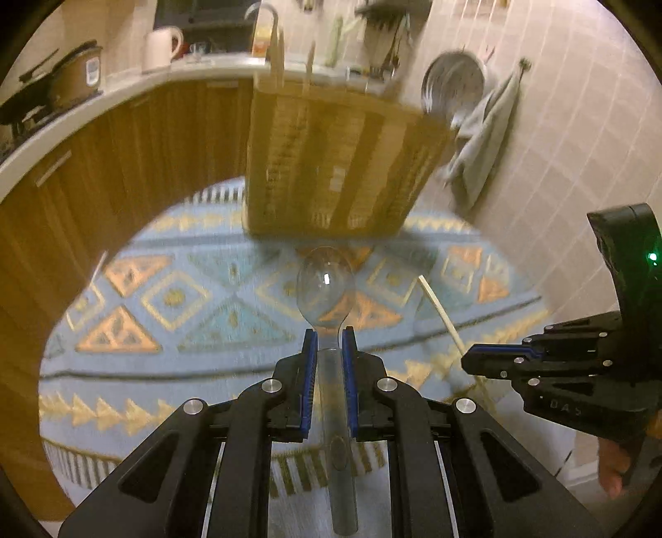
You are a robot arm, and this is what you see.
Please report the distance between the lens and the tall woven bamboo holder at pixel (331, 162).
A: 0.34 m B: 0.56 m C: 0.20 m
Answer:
C
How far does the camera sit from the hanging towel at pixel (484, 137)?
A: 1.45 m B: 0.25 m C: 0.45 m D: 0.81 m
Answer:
C
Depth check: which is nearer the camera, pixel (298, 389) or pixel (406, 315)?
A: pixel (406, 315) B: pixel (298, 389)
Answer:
B
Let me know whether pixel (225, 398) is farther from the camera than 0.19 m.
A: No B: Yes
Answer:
A
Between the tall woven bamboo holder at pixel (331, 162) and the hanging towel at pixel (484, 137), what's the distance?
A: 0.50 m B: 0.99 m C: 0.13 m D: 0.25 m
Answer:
A
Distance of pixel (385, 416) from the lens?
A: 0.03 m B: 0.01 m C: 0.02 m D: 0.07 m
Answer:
D
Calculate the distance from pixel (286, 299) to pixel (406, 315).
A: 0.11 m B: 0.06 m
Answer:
A
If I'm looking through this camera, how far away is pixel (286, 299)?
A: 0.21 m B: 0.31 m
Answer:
A
